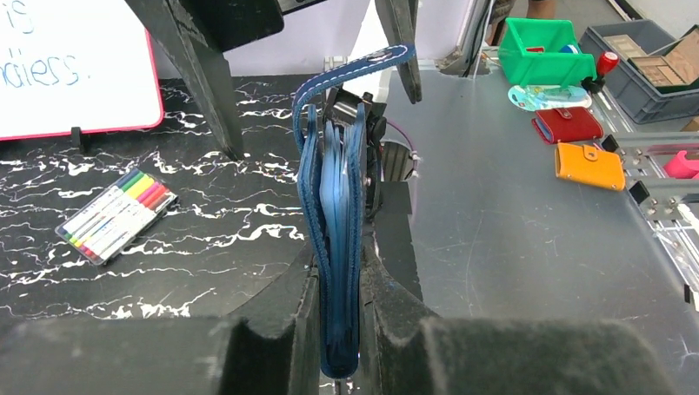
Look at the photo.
What is the distance between the camera and the spot at pixel (655, 206)? No need to be exact. Tell me briefly.
=> The spot at pixel (655, 206) sits 61 cm from the camera.
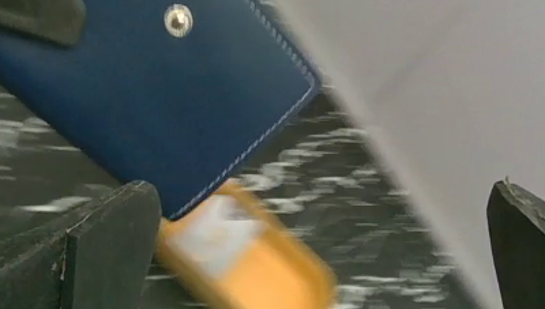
What is the distance between the camera and the spot at pixel (431, 75)? No need to be exact. Tell me briefly.
=> The spot at pixel (431, 75) sits 75 cm from the camera.
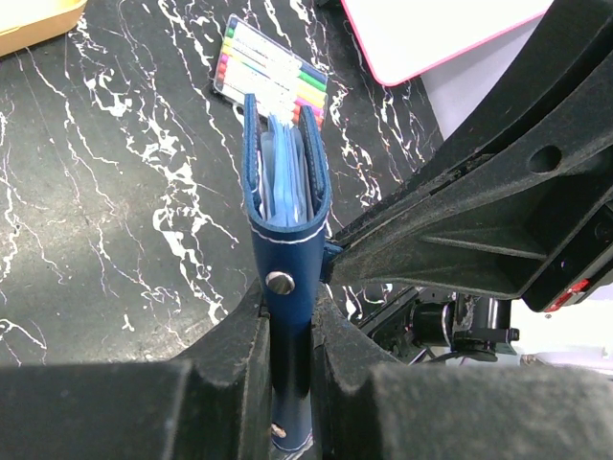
What is the distance between the camera and the spot at pixel (552, 260)? No need to be exact. Tell me briefly.
=> The spot at pixel (552, 260) sits 15 cm from the camera.
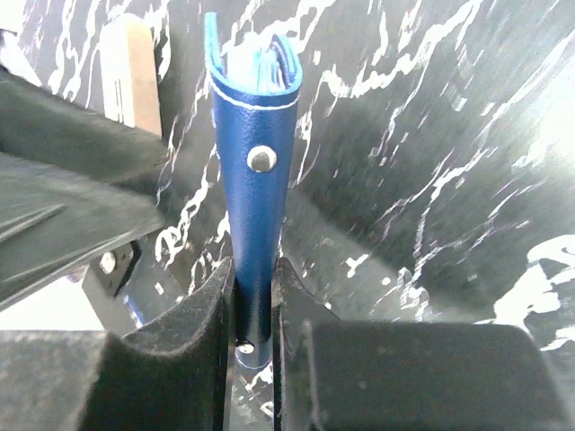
What is the distance between the camera and the spot at pixel (113, 277)? No need to be exact. Tell me briefly.
=> The spot at pixel (113, 277) sits 37 cm from the camera.
